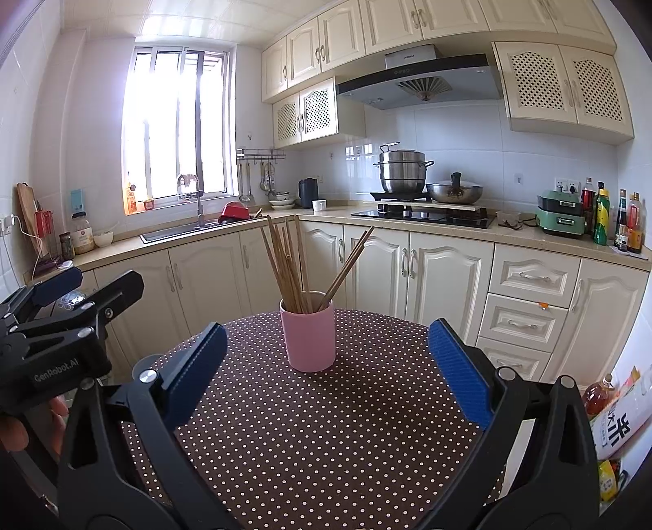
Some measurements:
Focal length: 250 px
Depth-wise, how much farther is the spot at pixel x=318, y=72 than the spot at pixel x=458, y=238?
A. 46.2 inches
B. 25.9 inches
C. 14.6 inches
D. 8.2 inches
C

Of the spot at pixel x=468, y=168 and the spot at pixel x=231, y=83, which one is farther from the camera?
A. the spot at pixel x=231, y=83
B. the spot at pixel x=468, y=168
A

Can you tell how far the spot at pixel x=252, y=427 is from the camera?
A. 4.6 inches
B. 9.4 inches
B

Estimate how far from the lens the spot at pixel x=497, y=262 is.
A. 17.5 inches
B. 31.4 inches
B

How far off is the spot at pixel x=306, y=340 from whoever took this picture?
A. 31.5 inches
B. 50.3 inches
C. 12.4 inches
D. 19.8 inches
C

